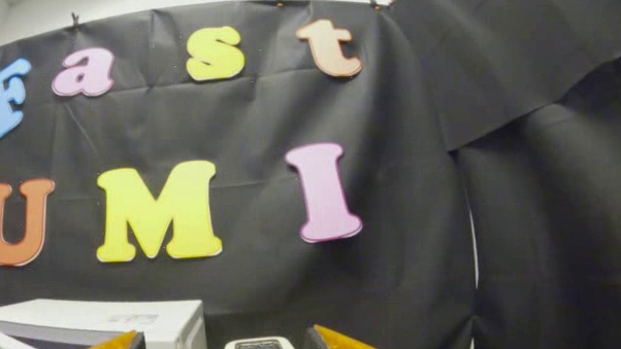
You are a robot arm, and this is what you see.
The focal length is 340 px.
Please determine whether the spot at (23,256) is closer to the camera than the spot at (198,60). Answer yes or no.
Yes
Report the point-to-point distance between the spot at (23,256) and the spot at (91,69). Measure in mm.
The distance is about 756 mm.
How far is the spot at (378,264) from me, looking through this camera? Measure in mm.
871 mm, roughly.
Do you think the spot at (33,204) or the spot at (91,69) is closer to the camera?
Should be the spot at (33,204).
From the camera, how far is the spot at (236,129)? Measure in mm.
The depth is 958 mm.
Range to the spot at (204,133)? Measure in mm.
931 mm from the camera.
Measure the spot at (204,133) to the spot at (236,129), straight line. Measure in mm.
Best guess: 96 mm.
